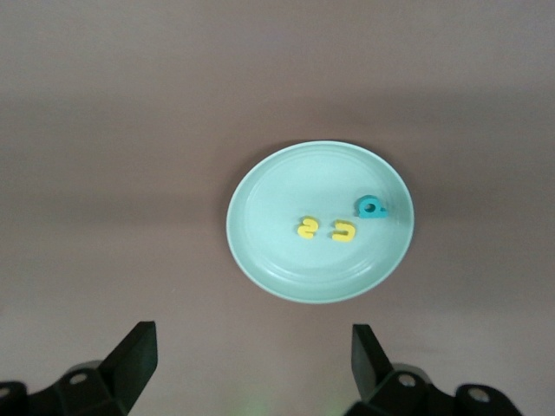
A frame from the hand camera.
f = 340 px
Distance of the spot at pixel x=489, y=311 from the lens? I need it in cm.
43.2
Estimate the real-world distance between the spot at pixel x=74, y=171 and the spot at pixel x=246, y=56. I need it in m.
0.223
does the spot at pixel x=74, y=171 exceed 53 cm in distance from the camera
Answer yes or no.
no
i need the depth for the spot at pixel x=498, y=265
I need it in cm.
40.0
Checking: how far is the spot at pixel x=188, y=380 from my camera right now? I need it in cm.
51.1
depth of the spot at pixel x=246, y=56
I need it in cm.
30.5
